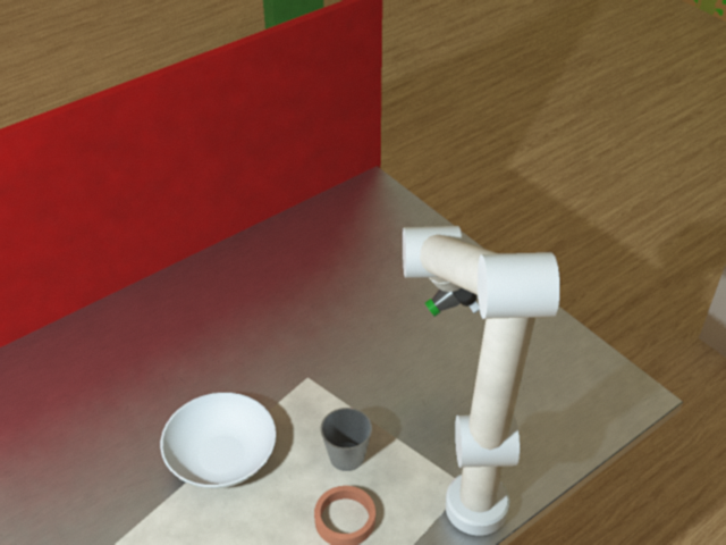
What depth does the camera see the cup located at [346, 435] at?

Somewhere near 1.55 metres.

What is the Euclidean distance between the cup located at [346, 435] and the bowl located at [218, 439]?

My estimate is 0.22 metres.

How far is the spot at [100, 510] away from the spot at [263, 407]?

It comes to 0.30 metres.

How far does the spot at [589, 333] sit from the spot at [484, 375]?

Straight line: 0.62 metres.

